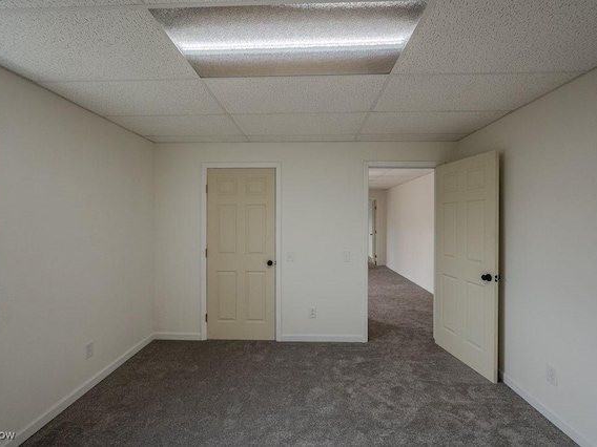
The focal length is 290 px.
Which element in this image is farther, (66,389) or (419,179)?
(419,179)

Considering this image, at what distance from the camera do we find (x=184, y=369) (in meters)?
2.69

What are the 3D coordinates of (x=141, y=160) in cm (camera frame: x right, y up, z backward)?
(-174, 71, -315)

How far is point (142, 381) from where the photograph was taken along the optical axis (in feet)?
8.18

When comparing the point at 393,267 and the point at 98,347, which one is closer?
the point at 98,347

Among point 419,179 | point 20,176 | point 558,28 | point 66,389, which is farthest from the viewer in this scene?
point 419,179

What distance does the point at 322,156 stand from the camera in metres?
3.39

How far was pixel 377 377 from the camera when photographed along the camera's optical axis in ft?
8.58

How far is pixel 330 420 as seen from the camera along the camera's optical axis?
2038 millimetres

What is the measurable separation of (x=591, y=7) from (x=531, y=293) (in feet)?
6.22

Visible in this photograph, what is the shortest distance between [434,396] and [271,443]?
138 centimetres

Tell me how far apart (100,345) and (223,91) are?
7.90 ft

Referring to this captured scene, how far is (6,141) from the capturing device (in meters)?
1.70

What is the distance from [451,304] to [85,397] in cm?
347

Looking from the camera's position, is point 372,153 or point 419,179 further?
point 419,179

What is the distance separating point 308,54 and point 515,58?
1.15 meters

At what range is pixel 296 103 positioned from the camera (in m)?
2.24

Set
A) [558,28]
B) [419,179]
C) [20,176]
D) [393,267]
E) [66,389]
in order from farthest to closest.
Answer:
[393,267]
[419,179]
[66,389]
[20,176]
[558,28]

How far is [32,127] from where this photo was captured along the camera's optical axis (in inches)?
73.6

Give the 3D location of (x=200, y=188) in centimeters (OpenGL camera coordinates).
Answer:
(-118, 42, -341)

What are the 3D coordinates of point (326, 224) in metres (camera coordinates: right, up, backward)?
(0.33, -0.01, -3.41)

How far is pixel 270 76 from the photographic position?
5.96ft

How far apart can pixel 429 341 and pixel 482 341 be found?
0.81 metres
